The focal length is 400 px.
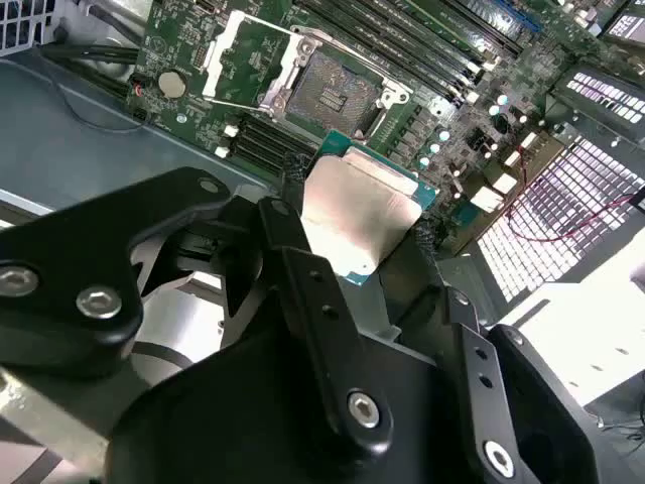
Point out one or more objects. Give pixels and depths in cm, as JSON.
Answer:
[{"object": "cpu cover", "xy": [242, 50], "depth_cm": 29.4}]

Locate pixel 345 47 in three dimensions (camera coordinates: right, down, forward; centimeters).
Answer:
(1.8, -13.9, 28.9)

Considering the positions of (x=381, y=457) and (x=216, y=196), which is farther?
(x=216, y=196)

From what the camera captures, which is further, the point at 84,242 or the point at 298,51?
the point at 298,51

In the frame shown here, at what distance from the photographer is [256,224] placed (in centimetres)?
10.7

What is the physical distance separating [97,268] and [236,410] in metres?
0.033

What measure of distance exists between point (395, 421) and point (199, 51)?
30.0 centimetres

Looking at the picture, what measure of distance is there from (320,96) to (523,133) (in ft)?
0.536

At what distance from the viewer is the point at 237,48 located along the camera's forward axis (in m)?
0.293

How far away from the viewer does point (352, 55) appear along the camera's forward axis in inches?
11.50

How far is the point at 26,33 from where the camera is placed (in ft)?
0.882

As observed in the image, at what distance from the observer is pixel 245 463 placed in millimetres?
54

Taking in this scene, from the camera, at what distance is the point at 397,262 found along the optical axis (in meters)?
0.152

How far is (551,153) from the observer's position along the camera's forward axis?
30.3cm

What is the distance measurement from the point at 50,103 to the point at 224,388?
12.16 inches

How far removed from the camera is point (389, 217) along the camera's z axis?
5.98 inches

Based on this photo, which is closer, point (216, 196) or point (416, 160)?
point (216, 196)

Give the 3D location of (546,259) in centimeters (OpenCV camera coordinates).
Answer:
(15.2, 1.3, 26.7)
